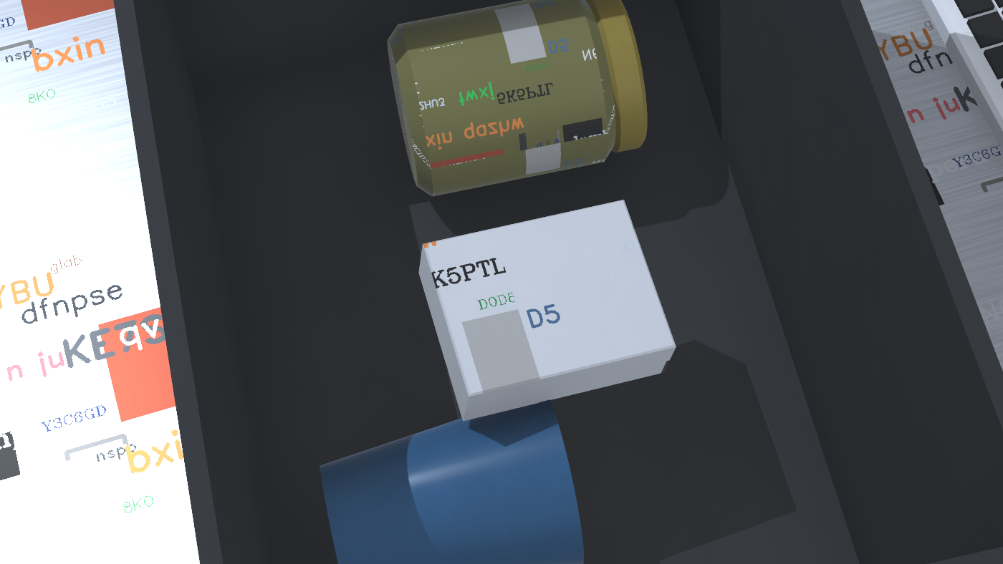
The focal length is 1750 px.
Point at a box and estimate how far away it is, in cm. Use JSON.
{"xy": [544, 309], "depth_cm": 70.7}
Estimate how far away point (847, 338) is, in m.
0.702
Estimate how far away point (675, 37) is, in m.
0.878
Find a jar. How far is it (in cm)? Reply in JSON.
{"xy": [516, 91], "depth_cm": 77.6}
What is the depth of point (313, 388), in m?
0.795
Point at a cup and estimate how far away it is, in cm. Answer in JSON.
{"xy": [459, 495], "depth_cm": 70.0}
